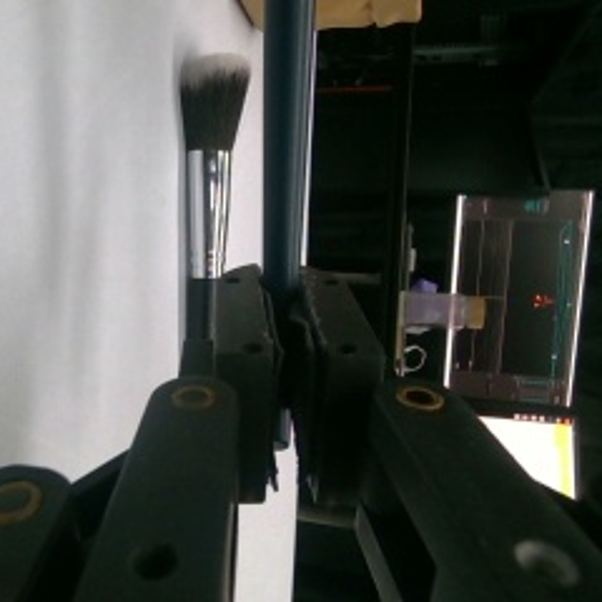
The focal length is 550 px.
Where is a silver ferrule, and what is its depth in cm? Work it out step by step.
Position in the image: (204, 161)
Edges: (208, 151), (208, 277)
Size in pixels = 277 - 151 = 126 px
True size ≈ 4.4 cm
Depth = focal length · true size / size in pixels = 550 · 4.4 / 126 = 19.2 cm
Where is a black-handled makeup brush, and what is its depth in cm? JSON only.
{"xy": [216, 73], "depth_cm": 18.5}
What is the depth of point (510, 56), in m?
1.89
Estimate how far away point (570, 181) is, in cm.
219.6
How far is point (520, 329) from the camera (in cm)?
175.3
